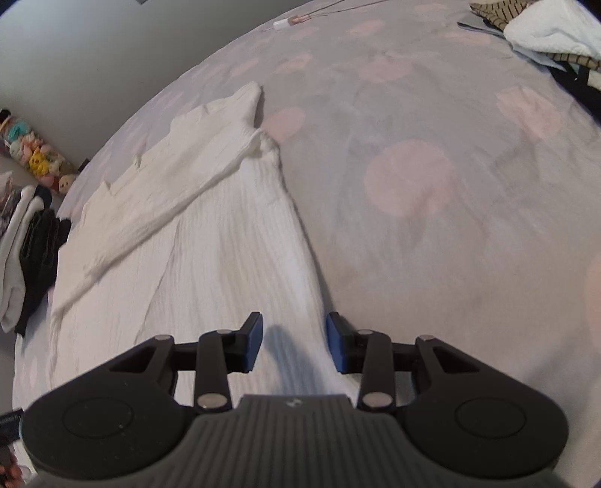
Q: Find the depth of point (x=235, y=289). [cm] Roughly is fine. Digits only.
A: 21
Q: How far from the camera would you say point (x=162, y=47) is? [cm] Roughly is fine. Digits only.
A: 124
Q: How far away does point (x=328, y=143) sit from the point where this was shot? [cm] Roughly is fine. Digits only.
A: 25
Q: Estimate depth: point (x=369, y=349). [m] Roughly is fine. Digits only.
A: 0.09
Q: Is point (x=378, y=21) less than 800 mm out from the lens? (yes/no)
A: yes
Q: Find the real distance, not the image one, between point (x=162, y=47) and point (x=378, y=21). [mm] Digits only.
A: 1544
